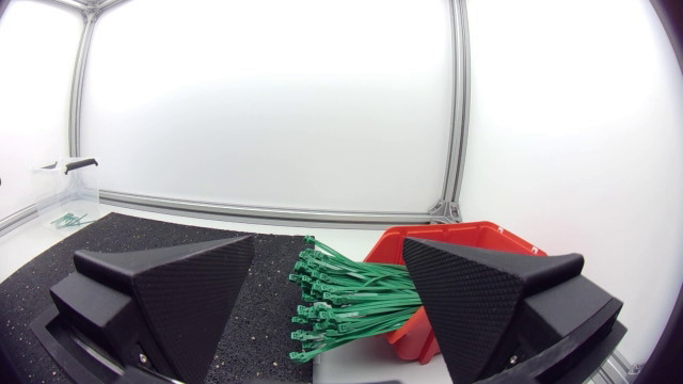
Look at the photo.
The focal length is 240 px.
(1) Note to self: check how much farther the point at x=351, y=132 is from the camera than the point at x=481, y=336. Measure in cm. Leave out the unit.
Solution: 56.7
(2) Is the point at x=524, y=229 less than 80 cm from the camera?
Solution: yes
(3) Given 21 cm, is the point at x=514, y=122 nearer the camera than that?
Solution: no
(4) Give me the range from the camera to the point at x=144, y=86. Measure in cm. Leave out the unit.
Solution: 53.6
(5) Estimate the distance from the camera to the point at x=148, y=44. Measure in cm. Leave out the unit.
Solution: 50.3
